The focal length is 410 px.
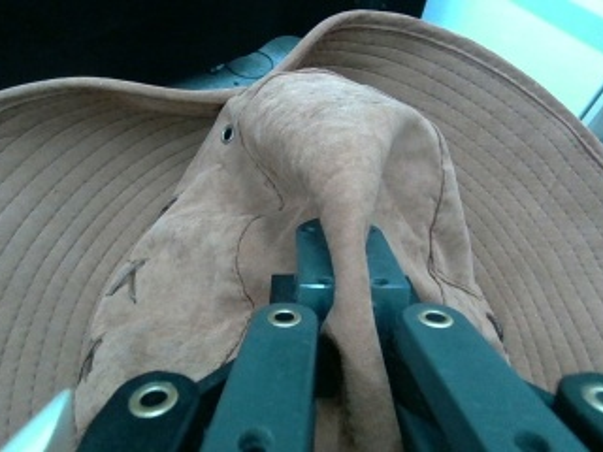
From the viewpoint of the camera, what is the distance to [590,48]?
1.146 metres

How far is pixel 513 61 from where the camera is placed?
132.1 cm

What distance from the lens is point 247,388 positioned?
0.057 meters

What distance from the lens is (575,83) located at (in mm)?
1229

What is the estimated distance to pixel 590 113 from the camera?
1247mm

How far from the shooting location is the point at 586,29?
1.128 metres
